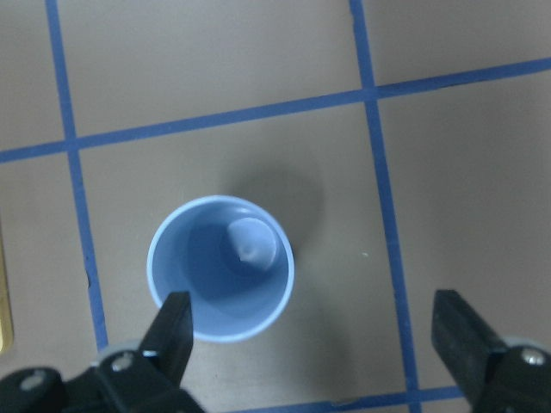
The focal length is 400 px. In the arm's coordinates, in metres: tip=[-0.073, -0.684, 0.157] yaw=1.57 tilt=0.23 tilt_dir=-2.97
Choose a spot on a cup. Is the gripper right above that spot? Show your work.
Cup: at (220, 249)
Spot straight below the gripper: (310, 259)
Offset right in the image ≈ -0.070 m
Offset up in the image ≈ 0.008 m
Image right, in the arm's axes = (cos(yaw), sin(yaw)) = (cos(1.57), sin(1.57)) = (0.001, 1.000)
Image up, in the arm's axes = (-sin(yaw), cos(yaw)) = (-1.000, 0.001)
Move = offset right * image right + offset up * image up = -0.070 * (0.001, 1.000) + 0.008 * (-1.000, 0.001) = (-0.008, -0.070) m
Goal = tip + move = (-0.073, -0.684) + (-0.008, -0.070) = (-0.081, -0.754) m
Distance to move = sqrt((-0.008)^2 + (-0.070)^2) = 0.070 m
Lined up (within 0.02 m)? 0.070 >= 0.02, so no
